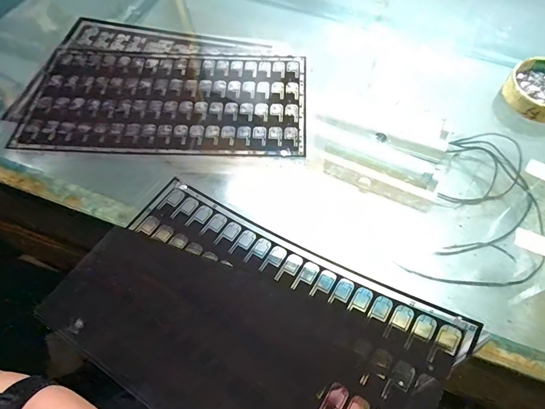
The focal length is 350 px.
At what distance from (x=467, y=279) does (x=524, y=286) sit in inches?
3.16

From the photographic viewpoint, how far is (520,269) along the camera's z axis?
1.495 ft

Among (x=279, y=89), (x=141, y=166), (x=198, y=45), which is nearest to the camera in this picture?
(x=141, y=166)

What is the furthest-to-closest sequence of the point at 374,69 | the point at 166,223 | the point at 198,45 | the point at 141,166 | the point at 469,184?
1. the point at 374,69
2. the point at 469,184
3. the point at 198,45
4. the point at 141,166
5. the point at 166,223

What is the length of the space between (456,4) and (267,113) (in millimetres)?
556

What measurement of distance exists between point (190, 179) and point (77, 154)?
0.123 metres

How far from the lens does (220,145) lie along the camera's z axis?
0.377 meters

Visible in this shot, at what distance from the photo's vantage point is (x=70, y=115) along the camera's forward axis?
410 millimetres

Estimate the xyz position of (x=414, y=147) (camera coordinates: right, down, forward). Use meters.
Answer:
(0.241, -0.095, 0.578)

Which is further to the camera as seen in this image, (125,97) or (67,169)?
(125,97)

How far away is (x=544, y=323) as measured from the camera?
418mm

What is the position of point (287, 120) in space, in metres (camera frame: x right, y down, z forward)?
(0.019, -0.090, 0.389)

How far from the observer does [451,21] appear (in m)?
0.720

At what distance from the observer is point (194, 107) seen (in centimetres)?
40.6

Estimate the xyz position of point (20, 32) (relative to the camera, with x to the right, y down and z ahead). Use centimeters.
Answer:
(-41.1, -27.9, 65.5)

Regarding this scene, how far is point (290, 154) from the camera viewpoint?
364 mm

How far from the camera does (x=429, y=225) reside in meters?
0.506

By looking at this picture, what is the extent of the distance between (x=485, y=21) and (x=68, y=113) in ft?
2.498

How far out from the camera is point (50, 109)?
418mm

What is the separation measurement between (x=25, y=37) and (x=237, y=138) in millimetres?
532

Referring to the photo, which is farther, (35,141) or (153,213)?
(35,141)

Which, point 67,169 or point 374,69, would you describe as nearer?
point 67,169

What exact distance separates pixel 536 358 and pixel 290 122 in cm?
31.7
